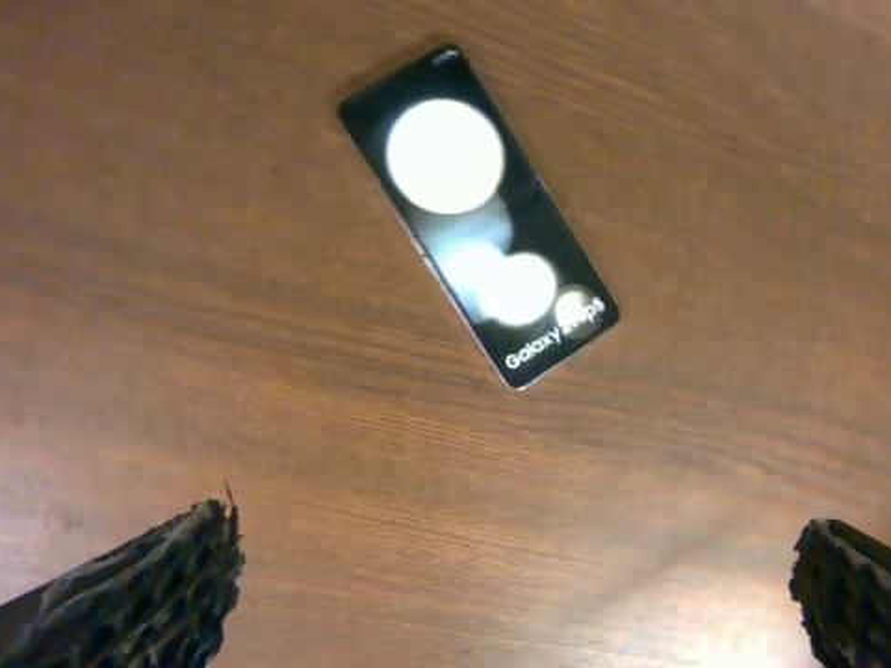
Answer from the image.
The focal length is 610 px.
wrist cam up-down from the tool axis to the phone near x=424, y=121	36 mm up
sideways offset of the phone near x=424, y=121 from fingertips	52 mm left
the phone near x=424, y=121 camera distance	298 mm
